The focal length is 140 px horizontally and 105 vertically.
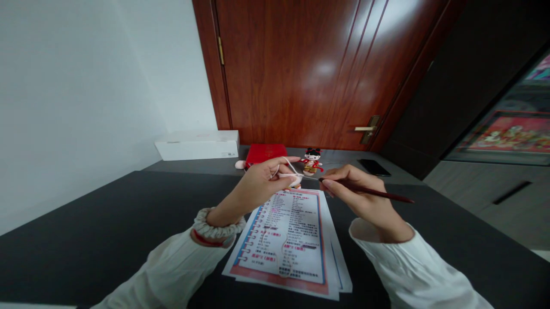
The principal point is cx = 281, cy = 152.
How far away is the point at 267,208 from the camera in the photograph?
15.95 inches

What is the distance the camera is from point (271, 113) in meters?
0.808

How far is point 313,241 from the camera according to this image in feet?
1.042

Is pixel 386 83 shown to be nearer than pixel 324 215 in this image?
No

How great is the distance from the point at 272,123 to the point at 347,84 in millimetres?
484

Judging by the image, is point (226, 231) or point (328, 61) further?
point (328, 61)

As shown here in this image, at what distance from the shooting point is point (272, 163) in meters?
0.206

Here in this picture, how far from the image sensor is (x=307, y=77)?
27.61 inches

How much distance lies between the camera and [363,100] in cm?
75.3

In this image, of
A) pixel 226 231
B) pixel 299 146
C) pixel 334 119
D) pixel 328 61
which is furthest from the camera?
pixel 299 146

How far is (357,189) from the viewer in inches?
6.64

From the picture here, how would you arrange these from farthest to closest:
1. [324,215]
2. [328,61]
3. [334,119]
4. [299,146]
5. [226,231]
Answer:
[299,146], [334,119], [328,61], [324,215], [226,231]

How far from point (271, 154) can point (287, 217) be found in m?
0.337

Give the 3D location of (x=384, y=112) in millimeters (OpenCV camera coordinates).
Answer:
(583, -297, 771)

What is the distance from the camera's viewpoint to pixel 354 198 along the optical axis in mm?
161

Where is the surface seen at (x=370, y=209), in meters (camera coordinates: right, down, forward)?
(0.102, 0.088, 0.157)

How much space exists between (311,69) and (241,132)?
0.605m

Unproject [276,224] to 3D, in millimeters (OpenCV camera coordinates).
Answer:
(-15, 251, 357)

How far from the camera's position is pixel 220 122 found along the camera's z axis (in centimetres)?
84.1

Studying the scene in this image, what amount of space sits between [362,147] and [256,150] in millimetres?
721

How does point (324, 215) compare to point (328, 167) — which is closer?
point (324, 215)

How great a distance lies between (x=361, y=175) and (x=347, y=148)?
86.7 cm

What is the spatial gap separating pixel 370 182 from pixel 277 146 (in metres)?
0.573
